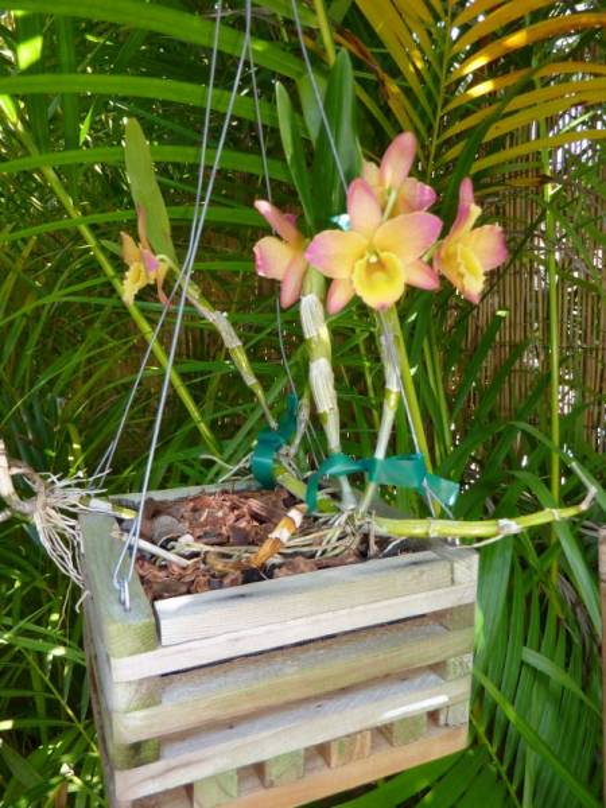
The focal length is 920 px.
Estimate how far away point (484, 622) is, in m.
0.838
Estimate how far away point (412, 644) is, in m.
0.614
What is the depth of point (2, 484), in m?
0.569
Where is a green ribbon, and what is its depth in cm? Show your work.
Position in the image: (385, 476)
Edge pixels: (315, 472), (458, 485)
Apparent size = √((458 - 315)² + (485 - 472)²) = 144 px
True size ≈ 9.1 cm
Depth = focal length · true size / apparent size = 920 · 9.1 / 144 = 58.1 cm
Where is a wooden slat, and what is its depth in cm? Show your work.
Position in the image: (286, 632)
Edge pixels: (113, 672), (474, 591)
Apparent size = √((474 - 113)² + (672 - 591)²) = 370 px
True size ≈ 22.4 cm
Depth = focal length · true size / apparent size = 920 · 22.4 / 370 = 55.7 cm
